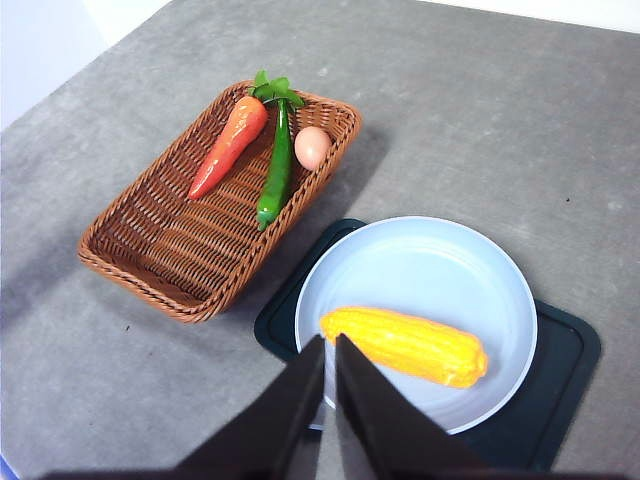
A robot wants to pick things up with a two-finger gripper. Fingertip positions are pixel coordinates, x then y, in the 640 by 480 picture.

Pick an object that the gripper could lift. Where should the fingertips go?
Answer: [[385, 383], [409, 313]]

